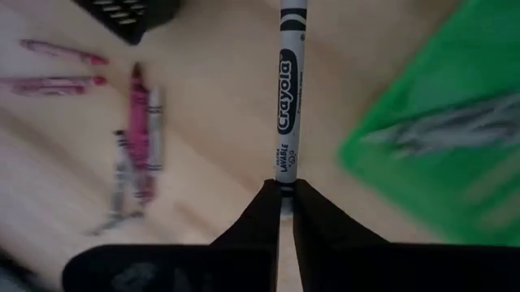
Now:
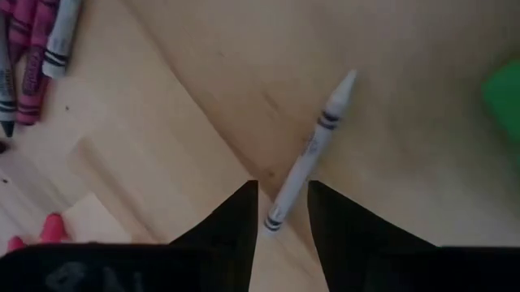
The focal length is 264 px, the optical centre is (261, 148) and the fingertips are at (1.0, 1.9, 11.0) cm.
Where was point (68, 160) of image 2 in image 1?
[173, 214]
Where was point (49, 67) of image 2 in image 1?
[153, 172]
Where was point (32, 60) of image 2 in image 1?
[145, 171]
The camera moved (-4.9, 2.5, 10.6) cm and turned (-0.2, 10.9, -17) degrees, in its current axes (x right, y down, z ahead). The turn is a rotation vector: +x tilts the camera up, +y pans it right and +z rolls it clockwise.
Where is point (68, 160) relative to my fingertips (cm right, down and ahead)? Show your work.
Match in image 1: (173, 214)
Lens distortion: small
With the camera's turn undone = (173, 214) rotated by (0.2, -10.9, 17) degrees = (96, 180)
Disparity in x = 96 - 68 = 28 px
Pixels from centre = 96 - 261 = -165 px
Depth = (focal length × move right - pixels from centre × move ahead) / disparity = (264 × (-4.9) - (-165) × 10.6) / 28 = (-1293.6 - (-1749)) / 28 = 455.4 / 28 = 16.3 cm
Right of the camera ≈ -12.1 cm
Down from the camera ≈ 0.7 cm
Offset = (right, down, depth) - fingertips = (-12.1, 0.7, 16.3) - (1.0, 1.9, 11.0) = (-13.1, -1.2, 5.3) cm
If I closed now, would that point be between the fingertips? no
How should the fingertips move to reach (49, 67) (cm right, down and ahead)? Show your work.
Match in image 1: (153, 172)
Lens distortion: small
With the camera's turn undone = (153, 172) rotated by (0.2, -10.9, 17) degrees = (87, 130)
Disparity in y = 130 - 67 = 63 px
Pixels from centre = 130 - 148 = -18 px
Depth = (focal length × move down - pixels from centre × move ahead) / disparity = (264 × 2.5 - (-18) × 10.6) / 63 = (660 - (-190.8)) / 63 = 850.8 / 63 = 13.5 cm
Right of the camera ≈ -11.0 cm
Down from the camera ≈ -4.2 cm
Offset = (right, down, depth) - fingertips = (-11.0, -4.2, 13.5) - (1.0, 1.9, 11.0) = (-12.0, -6.1, 2.5) cm
If I closed now, would that point be between the fingertips? no
